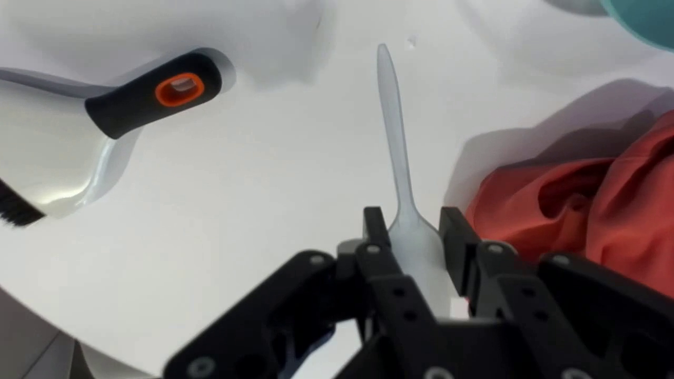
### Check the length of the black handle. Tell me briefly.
11.1 centimeters end to end.

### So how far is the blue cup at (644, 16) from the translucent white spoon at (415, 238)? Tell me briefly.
It comes to 20.3 centimeters.

